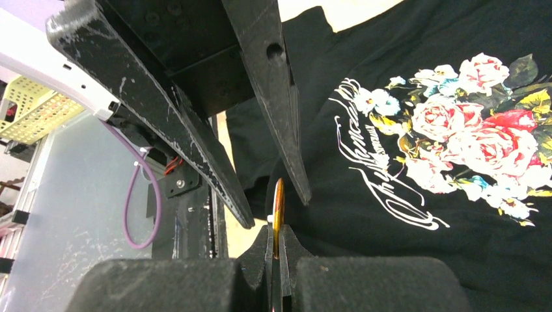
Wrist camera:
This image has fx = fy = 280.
Question: What distance is there between the spot at pixel (364, 134) and the spot at pixel (263, 221)?
a) 8.0 centimeters b) 17.4 centimeters
Answer: b

Question: What's the depth of the spot at pixel (101, 145) in this frame?
a) 30.7 centimeters b) 64.7 centimeters
Answer: b

Question: Which of these two is further from the camera: the spot at pixel (151, 136), the spot at pixel (263, 221)?
a) the spot at pixel (151, 136) b) the spot at pixel (263, 221)
Answer: a

Question: Estimate depth: the spot at pixel (99, 91).
a) 122.2 centimeters b) 220.4 centimeters c) 67.7 centimeters d) 37.5 centimeters
Answer: d

Question: Depth estimate for the spot at pixel (104, 108), please.
a) 158.8 centimeters b) 77.9 centimeters c) 18.7 centimeters d) 38.2 centimeters
Answer: d

Question: The spot at pixel (392, 185): more than 80 centimeters from the lens or not?
a) No b) Yes
Answer: a

